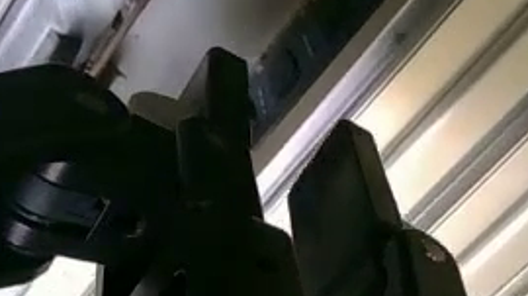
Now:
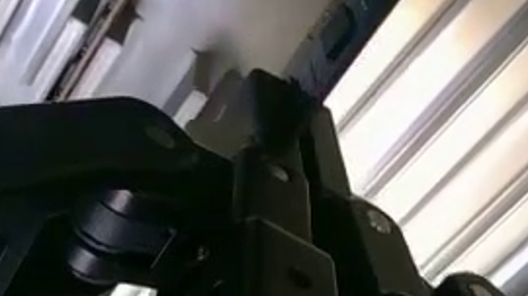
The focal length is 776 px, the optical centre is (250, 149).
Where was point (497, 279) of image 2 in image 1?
out of view
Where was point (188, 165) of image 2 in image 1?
moved
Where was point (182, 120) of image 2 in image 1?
hidden
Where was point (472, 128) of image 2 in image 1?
[501, 198]
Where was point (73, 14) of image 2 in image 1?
hidden
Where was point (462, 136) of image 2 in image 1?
[490, 206]
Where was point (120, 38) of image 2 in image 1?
hidden
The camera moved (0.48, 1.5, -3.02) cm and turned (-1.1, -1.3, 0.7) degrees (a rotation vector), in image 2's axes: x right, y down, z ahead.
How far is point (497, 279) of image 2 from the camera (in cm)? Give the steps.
Same point in image 1: out of view, so can't triangulate
Depth ≈ 26.9 cm
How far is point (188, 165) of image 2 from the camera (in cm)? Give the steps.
Same point in image 1: it moved, so can't triangulate
Depth ≈ 11.1 cm
